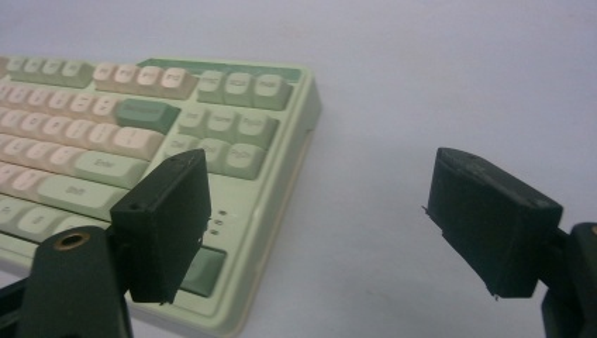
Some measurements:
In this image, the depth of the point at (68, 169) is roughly 171 millimetres.
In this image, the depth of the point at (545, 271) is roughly 69 millimetres.
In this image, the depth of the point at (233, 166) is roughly 153 millimetres.
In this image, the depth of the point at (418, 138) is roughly 188 millimetres.
